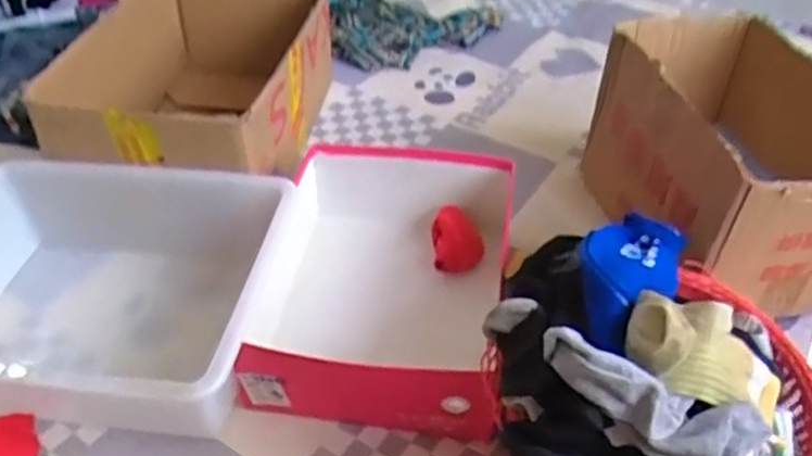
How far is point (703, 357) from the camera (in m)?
0.52
